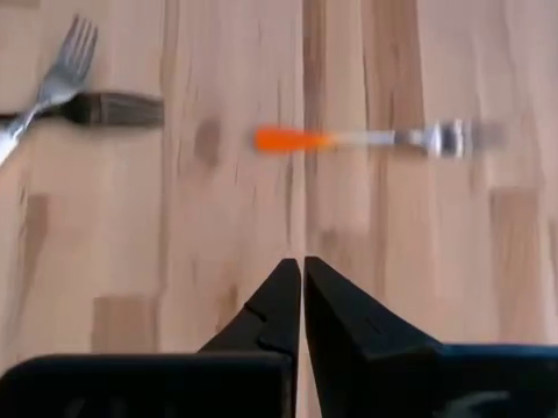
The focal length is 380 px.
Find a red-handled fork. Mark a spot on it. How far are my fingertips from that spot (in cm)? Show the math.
Where the fingertips would meet: pixel (301, 273), depth ≈ 10.9 cm
Red-handled fork: pixel (363, 139), depth ≈ 26.5 cm
Forward = object depth - fingertip depth = 26.5 - 10.9 = 15.6 cm
Right of the fingertips ≈ 5.8 cm
Down from the fingertips ≈ -6.7 cm
Total distance = sqrt(forward^2 + right^2 + down^2) = sqrt(15.6^2 + 5.8^2 + (-6.7)^2) = 17.9 cm
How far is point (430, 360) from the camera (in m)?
0.038
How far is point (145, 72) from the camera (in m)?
0.256
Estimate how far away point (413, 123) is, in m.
0.270
